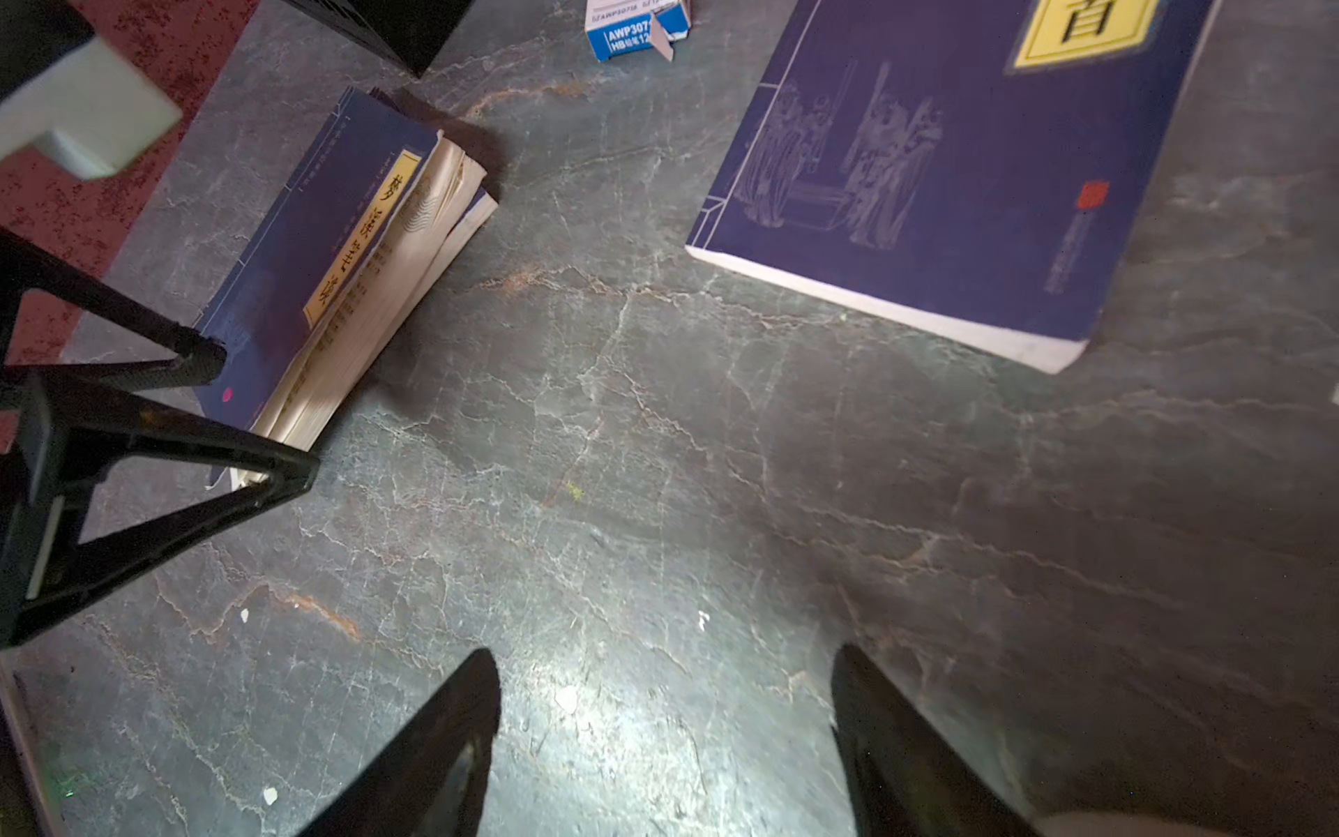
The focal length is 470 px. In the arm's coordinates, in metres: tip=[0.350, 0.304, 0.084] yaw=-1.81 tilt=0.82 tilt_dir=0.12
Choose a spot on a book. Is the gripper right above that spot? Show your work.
Book: at (303, 275)
Going straight down, the gripper lands at: (739, 632)
Gap right in the image ≈ -0.218 m
Gap up in the image ≈ 0.155 m
Image right, in the arm's axes = (cos(yaw), sin(yaw)) = (cos(-1.81), sin(-1.81)) = (-0.237, -0.972)
Image up, in the arm's axes = (-sin(yaw), cos(yaw)) = (0.972, -0.237)
Move = gap right * image right + gap up * image up = -0.218 * (-0.237, -0.972) + 0.155 * (0.972, -0.237) = (0.202, 0.175) m
Target = tip + move = (0.350, 0.304) + (0.202, 0.175) = (0.552, 0.479) m
Distance to move = sqrt(0.202^2 + 0.175^2) = 0.267 m
Lined up (within 0.02 m)? 0.267 >= 0.02, so no
